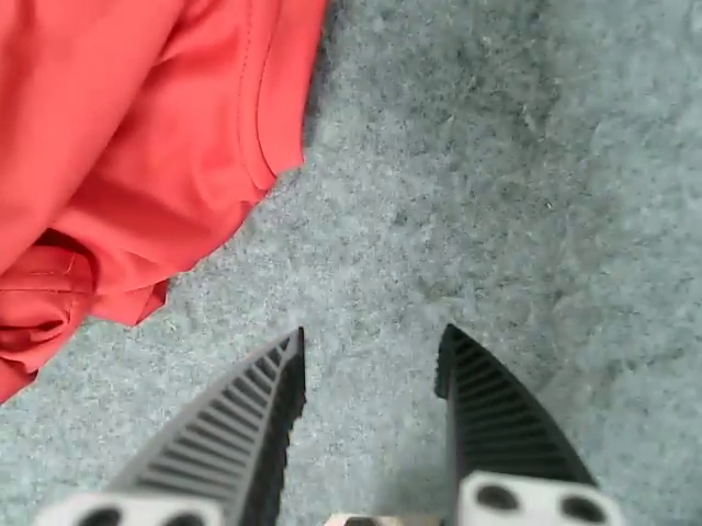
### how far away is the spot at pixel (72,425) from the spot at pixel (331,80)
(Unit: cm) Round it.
approx. 20cm

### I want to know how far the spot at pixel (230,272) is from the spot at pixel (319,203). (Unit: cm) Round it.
approx. 5cm

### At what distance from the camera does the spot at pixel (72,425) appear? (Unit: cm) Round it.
approx. 24cm

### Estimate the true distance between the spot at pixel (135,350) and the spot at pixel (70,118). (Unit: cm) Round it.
approx. 12cm

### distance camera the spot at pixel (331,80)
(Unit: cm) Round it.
approx. 18cm

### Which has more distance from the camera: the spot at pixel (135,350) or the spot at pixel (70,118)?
the spot at pixel (135,350)

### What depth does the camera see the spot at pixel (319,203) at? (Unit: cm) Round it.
approx. 20cm

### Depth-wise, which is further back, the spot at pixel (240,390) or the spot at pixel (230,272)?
the spot at pixel (230,272)

